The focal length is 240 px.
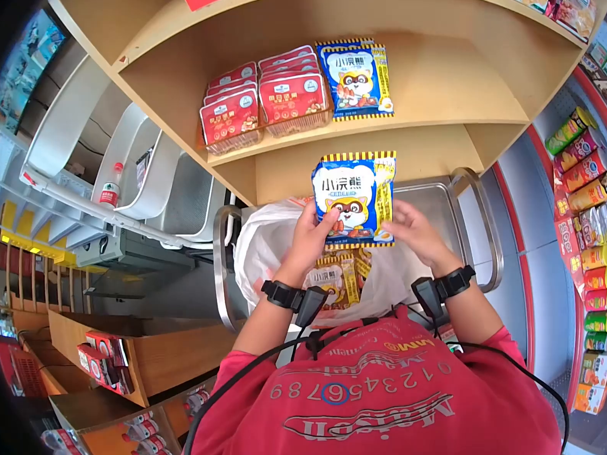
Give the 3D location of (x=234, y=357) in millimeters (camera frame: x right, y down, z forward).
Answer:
(-106, 191, 302)

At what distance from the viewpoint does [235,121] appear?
446mm

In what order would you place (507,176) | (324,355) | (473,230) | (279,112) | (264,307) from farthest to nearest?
(473,230), (507,176), (279,112), (264,307), (324,355)

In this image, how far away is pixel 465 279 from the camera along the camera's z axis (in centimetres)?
29.1

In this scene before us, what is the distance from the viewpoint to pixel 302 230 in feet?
1.200

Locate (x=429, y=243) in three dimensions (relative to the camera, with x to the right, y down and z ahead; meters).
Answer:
(0.188, 0.025, 0.320)

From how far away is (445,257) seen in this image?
12.25 inches

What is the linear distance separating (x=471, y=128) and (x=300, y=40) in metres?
0.692

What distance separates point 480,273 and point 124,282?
85.75 inches

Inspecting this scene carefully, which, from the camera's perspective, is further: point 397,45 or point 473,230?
point 473,230

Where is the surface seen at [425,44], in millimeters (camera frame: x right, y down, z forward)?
(348, -554, 476)

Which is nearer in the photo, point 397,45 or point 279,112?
point 279,112

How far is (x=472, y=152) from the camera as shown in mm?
674

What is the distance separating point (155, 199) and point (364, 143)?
682 millimetres

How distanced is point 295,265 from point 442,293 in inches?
9.34

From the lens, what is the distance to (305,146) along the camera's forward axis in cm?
80.7

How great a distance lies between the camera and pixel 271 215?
1.620ft

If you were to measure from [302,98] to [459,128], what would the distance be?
0.650m

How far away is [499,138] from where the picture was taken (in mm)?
618

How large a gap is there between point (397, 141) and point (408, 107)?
34.5 centimetres

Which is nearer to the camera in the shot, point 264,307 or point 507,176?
point 264,307

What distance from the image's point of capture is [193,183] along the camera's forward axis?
34.41 inches

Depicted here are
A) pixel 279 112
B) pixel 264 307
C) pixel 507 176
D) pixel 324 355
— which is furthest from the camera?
pixel 507 176
